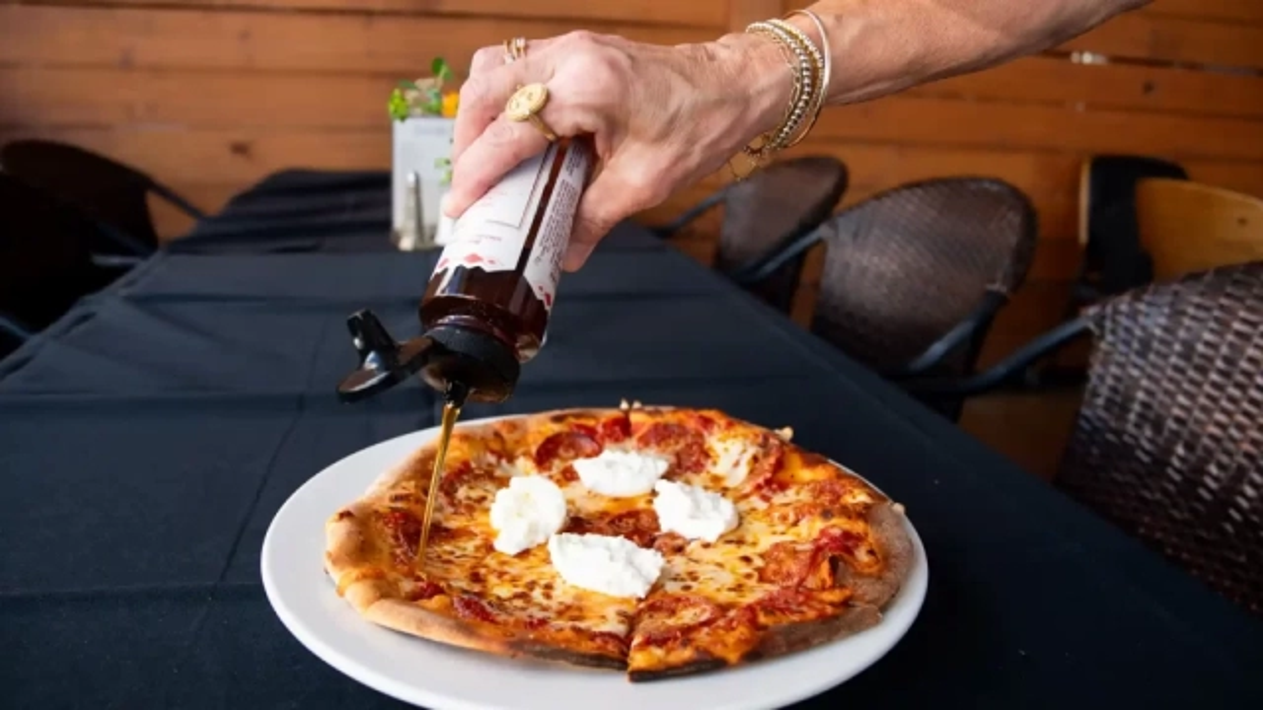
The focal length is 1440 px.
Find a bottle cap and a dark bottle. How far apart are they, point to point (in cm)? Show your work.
Bottle cap: pixel (429, 361), depth ≈ 62.9 cm
Dark bottle: pixel (486, 286), depth ≈ 64.7 cm
Difference across the image ≈ 4.1 cm
Depth difference = 64.7 − 62.9 = 1.8 cm
Straight-line distance = √(difference across the image² + depth difference²) = √(4.1² + 1.8²) = 4.5 cm
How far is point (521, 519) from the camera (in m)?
0.692
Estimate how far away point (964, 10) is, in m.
0.856
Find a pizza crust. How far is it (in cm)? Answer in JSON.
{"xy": [549, 649], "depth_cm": 57.0}
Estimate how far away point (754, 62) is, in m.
0.787
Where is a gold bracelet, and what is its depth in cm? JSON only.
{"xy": [827, 66], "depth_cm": 81.1}
